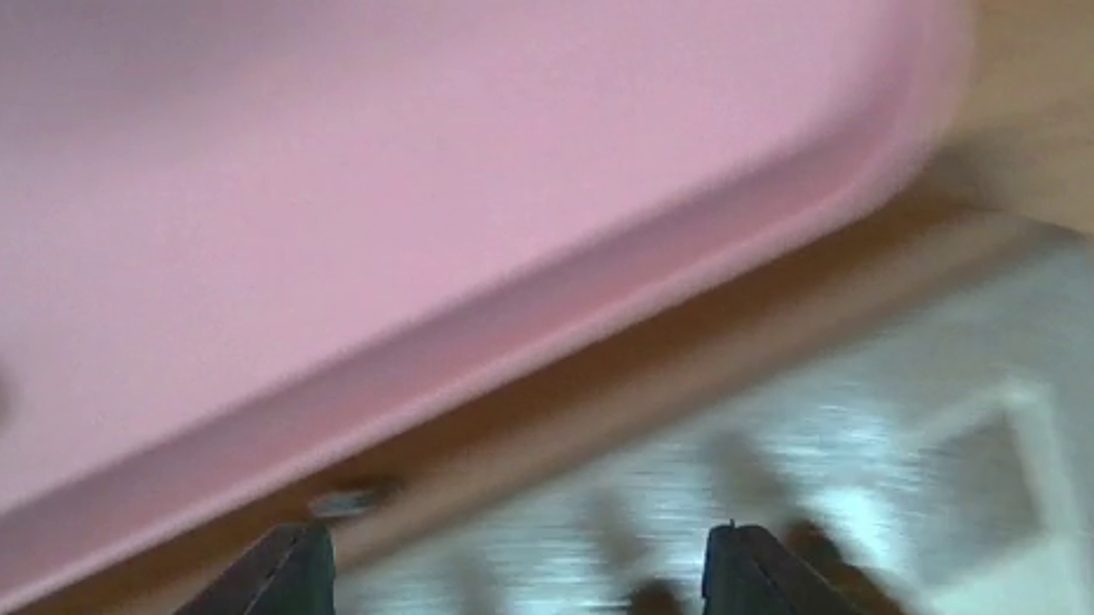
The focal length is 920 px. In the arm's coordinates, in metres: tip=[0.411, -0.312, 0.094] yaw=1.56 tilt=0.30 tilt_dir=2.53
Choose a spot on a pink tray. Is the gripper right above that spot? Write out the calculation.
Pink tray: pixel (327, 48)
Going straight down, the gripper lands at: (456, 385)
Offset right in the image ≈ -0.020 m
Offset up in the image ≈ 0.057 m
Image right, in the arm's axes = (cos(yaw), sin(yaw)) = (cos(1.56), sin(1.56)) = (0.011, 1.000)
Image up, in the arm's axes = (-sin(yaw), cos(yaw)) = (-1.000, 0.011)
Move = offset right × image right + offset up × image up = -0.020 × (0.011, 1.000) + 0.057 × (-1.000, 0.011) = (-0.057, -0.019) m
Goal = tip + move = (0.411, -0.312) + (-0.057, -0.019) = (0.354, -0.331) m
Distance to move = √((-0.057)² + (-0.019)²) = 0.060 m
Lined up (within 0.02 m)? 0.060 ≥ 0.02, so no
